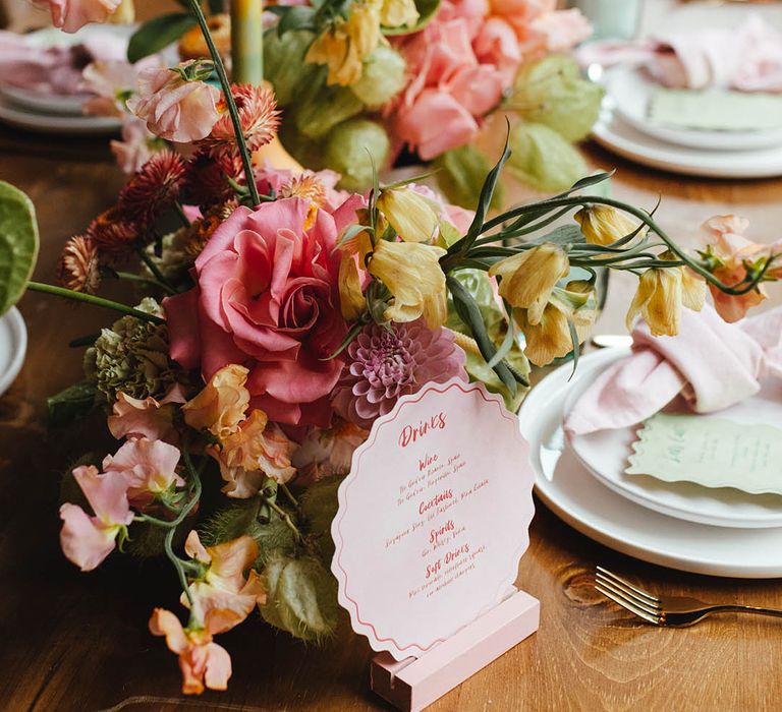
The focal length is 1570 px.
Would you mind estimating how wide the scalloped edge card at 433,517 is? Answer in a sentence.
The true width of the scalloped edge card at 433,517 is 10.4 cm.
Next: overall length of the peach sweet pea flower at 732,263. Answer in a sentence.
The longest measurement of the peach sweet pea flower at 732,263 is around 5.4 cm.
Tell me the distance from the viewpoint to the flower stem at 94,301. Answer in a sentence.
Measured from the camera, the flower stem at 94,301 is 81.8 cm away.
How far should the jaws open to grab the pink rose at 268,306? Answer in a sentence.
Width-wise, the pink rose at 268,306 comes in at 11.2 cm.
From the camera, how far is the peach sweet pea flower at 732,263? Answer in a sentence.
Measured from the camera, the peach sweet pea flower at 732,263 is 79.8 cm away.
